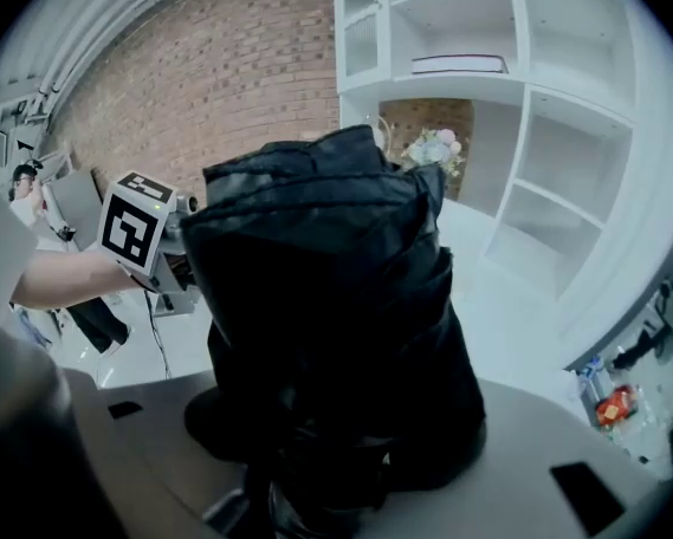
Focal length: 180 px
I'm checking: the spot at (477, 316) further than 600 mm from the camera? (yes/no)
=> no
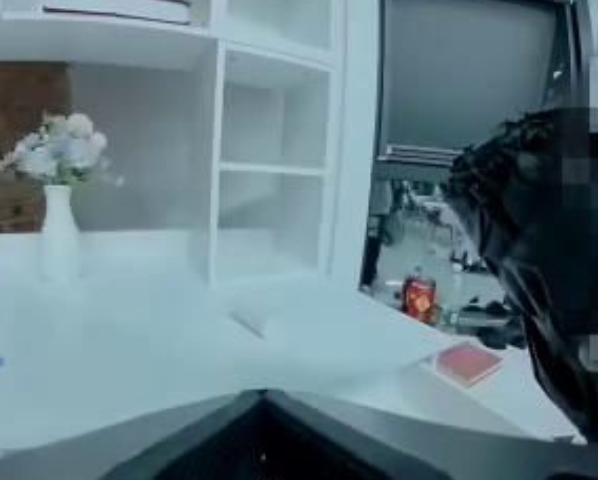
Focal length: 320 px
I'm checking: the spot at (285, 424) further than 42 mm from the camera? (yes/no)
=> yes
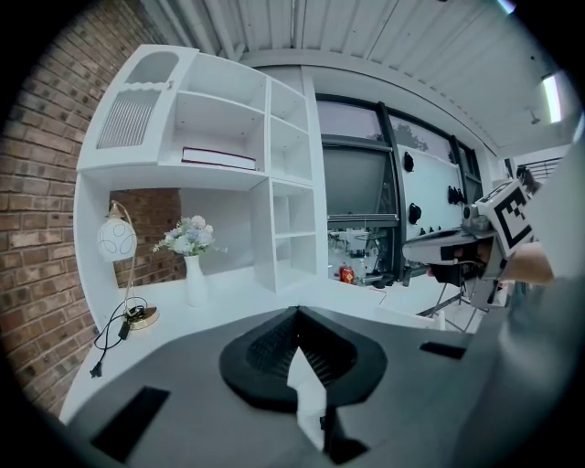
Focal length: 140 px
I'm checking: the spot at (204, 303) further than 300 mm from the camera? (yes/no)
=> yes
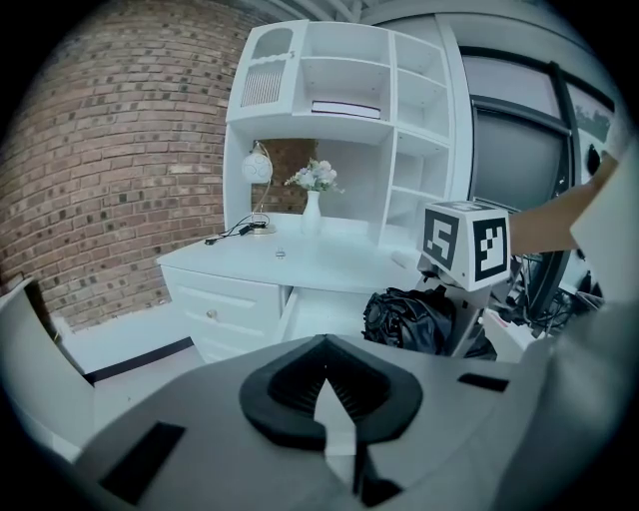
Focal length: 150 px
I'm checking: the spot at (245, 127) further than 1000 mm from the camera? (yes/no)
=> no
